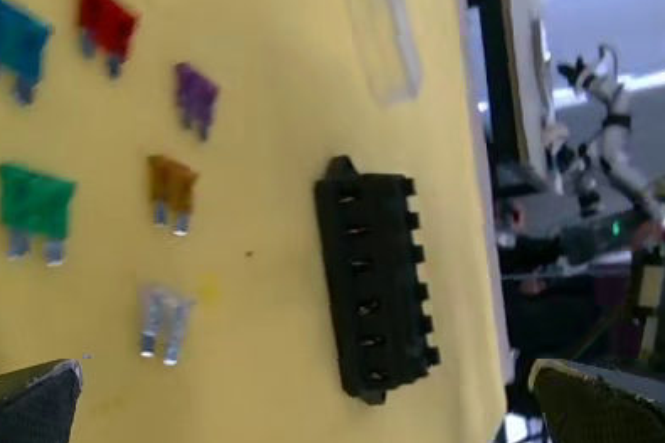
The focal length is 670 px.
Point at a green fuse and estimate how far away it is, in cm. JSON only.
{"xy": [36, 197], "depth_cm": 14.4}
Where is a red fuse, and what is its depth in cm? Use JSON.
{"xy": [106, 24], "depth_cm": 16.9}
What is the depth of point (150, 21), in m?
0.193
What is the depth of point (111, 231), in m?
0.166
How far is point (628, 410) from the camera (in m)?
0.078
